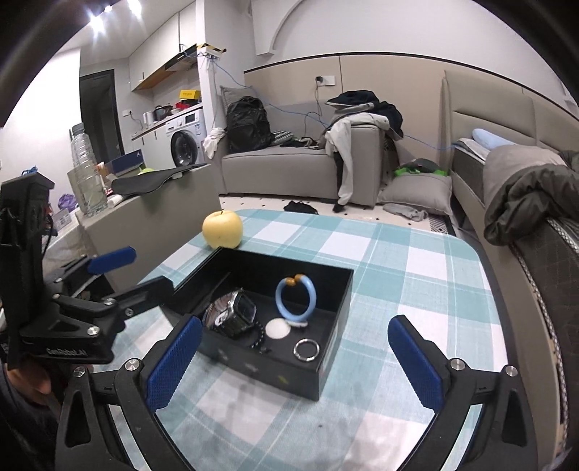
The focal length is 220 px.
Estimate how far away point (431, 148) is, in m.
1.434
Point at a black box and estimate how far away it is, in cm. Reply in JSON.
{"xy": [228, 270], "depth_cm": 29.5}
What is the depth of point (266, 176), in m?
1.483
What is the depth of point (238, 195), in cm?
173.4
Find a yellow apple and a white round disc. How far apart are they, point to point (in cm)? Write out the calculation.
Yellow apple: at (222, 226), depth ~ 36.5 cm
White round disc: at (276, 329), depth ~ 24.7 cm
Difference in the image plane ~ 16.8 cm
Depth difference = 36.5 - 24.7 = 11.8 cm
Total distance = sqrt(difference in the image plane**2 + depth difference**2) = sqrt(16.8**2 + 11.8**2) = 20.5 cm
